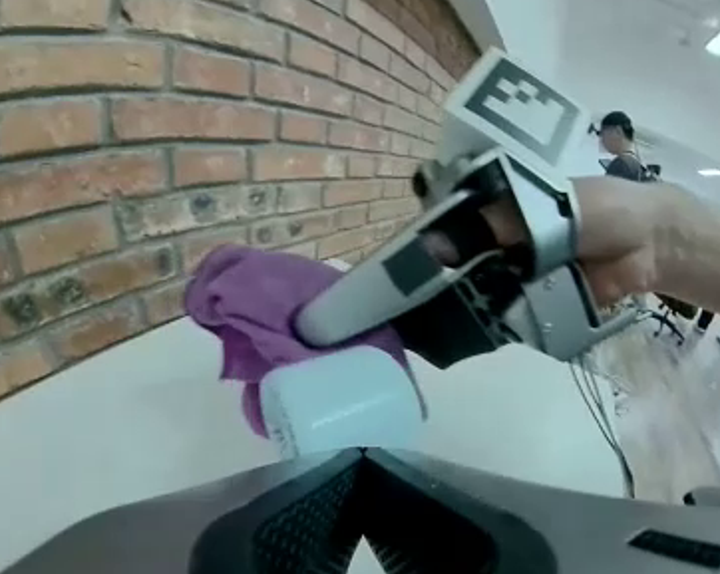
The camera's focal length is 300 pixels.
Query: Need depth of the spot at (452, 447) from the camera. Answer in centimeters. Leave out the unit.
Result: 30.3
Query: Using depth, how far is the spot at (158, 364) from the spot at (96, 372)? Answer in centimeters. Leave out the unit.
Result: 7.7
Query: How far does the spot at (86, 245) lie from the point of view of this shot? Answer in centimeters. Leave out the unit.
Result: 26.1
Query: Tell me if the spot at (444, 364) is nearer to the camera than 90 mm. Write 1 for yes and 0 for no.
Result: 0
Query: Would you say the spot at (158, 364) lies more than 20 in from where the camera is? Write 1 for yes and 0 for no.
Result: 0
